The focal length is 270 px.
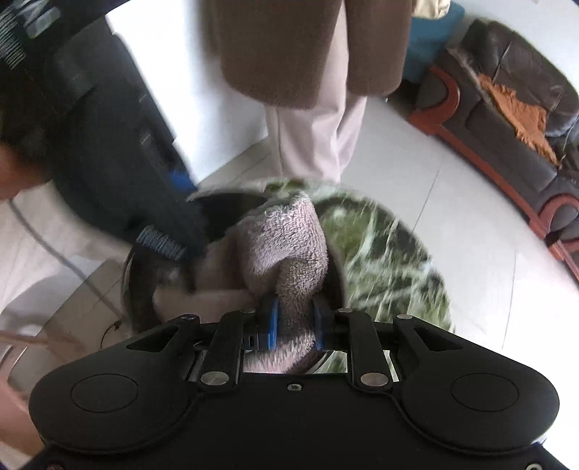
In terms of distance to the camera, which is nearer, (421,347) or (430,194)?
(421,347)

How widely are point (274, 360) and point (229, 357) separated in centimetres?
5.6

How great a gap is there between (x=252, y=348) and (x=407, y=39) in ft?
1.99

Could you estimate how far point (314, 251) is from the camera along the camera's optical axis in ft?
0.45

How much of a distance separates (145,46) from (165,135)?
412mm

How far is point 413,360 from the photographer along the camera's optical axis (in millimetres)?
67

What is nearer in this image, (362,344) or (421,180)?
(362,344)

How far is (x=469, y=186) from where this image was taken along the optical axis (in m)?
1.15

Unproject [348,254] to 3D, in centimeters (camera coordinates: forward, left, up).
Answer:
(23.2, -4.7, -1.2)

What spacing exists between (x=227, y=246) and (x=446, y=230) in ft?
3.34

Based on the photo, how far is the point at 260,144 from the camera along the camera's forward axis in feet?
3.09

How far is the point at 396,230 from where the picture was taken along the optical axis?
25.7cm

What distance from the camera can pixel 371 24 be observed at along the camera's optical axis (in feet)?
1.17

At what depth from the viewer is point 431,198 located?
101.7cm

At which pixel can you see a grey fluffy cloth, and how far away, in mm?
(290, 239), 133 mm

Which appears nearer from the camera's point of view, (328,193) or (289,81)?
(328,193)

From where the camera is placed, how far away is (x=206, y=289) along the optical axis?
14.9cm

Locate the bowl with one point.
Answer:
[138,289]

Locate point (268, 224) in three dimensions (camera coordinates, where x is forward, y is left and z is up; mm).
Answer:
(129, 13, 8)
